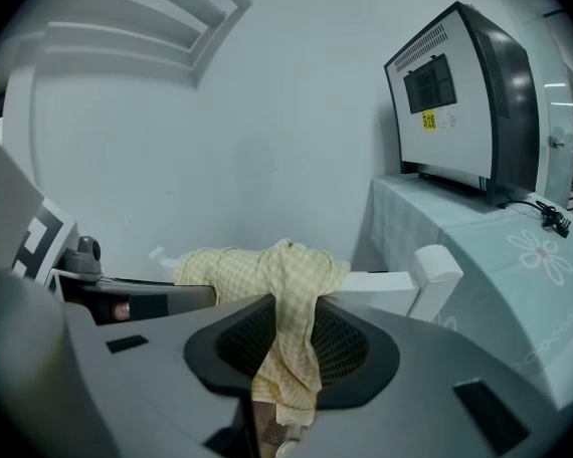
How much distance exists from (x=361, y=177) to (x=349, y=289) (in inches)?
29.63

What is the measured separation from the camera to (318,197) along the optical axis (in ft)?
2.694

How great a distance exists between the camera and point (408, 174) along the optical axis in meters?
0.521

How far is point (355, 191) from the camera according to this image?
0.745 m

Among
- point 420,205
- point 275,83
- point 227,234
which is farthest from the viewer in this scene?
point 227,234

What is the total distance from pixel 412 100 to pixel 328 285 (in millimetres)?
621

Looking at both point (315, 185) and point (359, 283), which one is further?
point (315, 185)

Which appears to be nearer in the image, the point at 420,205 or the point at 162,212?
the point at 420,205

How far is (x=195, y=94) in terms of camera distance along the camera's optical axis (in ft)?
2.323

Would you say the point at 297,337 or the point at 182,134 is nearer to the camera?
the point at 297,337

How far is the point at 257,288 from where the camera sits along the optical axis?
0.113 metres

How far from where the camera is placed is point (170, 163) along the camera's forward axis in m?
0.631

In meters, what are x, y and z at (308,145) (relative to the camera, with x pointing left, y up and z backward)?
(-0.108, 0.429, -0.705)

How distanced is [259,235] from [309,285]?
983mm

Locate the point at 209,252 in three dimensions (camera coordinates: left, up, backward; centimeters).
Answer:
(7.8, -2.4, -14.5)

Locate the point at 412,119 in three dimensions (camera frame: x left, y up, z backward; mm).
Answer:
(-421, 368, -341)

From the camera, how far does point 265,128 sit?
0.720 meters

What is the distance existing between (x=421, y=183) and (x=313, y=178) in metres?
0.511

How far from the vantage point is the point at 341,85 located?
1.702ft

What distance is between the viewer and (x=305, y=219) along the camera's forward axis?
907mm

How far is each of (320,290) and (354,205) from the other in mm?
785

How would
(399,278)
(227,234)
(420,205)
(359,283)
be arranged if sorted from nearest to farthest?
(399,278) → (359,283) → (420,205) → (227,234)

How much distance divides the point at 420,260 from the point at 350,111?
78.5 cm
